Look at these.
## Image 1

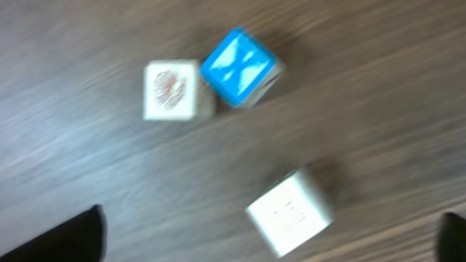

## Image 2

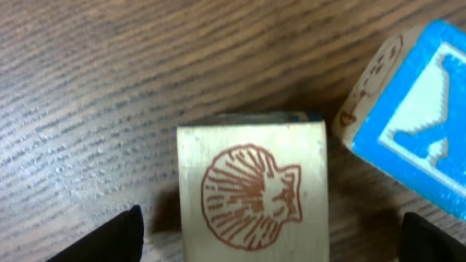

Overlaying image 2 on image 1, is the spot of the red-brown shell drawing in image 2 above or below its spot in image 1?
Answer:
Below.
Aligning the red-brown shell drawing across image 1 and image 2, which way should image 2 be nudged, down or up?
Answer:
Up.
